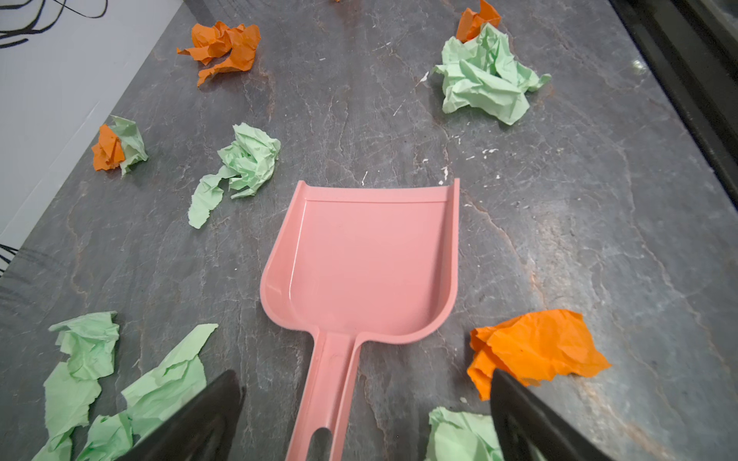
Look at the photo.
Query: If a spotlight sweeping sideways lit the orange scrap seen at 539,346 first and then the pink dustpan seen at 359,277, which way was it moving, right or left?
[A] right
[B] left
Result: B
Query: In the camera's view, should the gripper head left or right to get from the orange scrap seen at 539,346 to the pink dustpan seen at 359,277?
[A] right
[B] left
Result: B
